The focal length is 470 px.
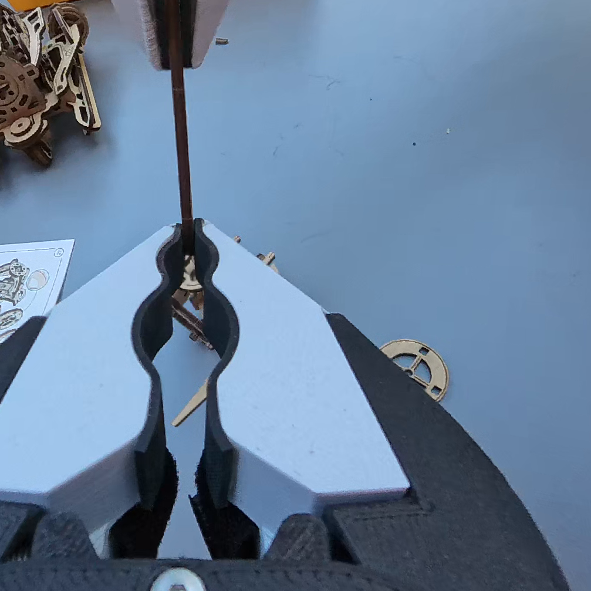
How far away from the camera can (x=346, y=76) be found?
0.986ft

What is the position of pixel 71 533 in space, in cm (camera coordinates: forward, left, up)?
(5.6, 2.8, -2.9)

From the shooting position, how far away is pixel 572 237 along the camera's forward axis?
0.781 feet

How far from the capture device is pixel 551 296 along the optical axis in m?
0.227

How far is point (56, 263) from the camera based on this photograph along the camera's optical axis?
10.10 inches

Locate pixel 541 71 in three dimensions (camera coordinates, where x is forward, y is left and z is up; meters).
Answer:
(0.284, -0.127, 0.123)

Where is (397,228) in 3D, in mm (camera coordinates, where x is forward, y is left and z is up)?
(248, -46, 35)

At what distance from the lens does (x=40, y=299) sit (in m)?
0.244

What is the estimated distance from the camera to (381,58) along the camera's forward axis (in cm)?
30.3

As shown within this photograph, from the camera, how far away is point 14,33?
0.859 feet

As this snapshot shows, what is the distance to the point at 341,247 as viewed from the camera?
0.246 m

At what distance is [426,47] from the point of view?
0.304 meters
